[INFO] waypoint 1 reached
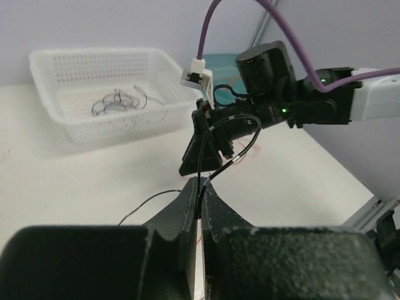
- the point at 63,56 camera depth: 59.3 cm
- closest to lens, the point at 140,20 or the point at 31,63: the point at 31,63
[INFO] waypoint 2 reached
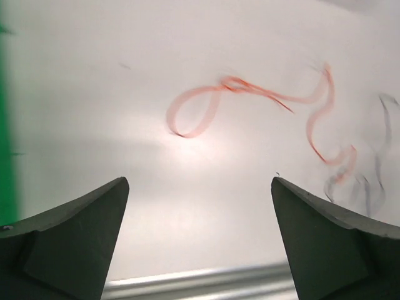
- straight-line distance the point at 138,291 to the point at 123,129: 21.5 cm
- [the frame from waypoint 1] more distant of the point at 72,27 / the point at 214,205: the point at 72,27
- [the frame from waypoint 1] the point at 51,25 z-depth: 56.6 cm
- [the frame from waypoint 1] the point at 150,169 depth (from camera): 56.0 cm
